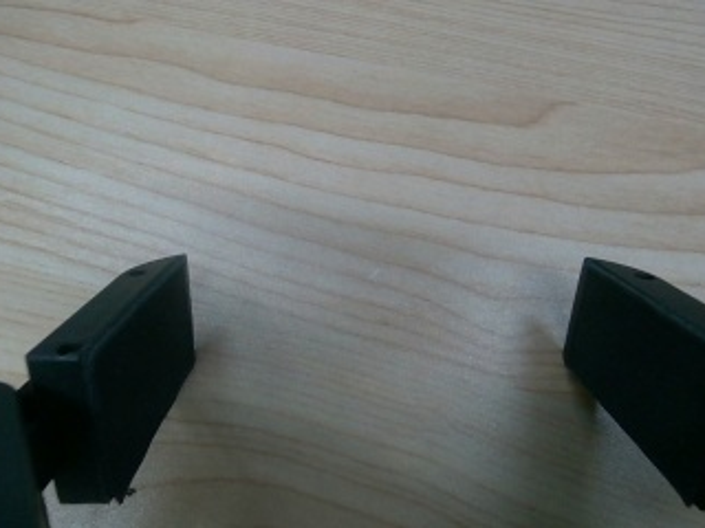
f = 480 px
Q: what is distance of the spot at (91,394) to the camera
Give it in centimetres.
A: 5.9 centimetres.
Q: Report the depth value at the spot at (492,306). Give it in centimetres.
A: 11.0 centimetres.
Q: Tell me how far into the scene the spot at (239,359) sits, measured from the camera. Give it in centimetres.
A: 10.2 centimetres.
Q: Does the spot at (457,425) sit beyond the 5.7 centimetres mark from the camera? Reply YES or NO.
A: YES.
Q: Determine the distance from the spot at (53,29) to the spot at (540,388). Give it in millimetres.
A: 175 millimetres.
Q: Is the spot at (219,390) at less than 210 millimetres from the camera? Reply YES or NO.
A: YES.
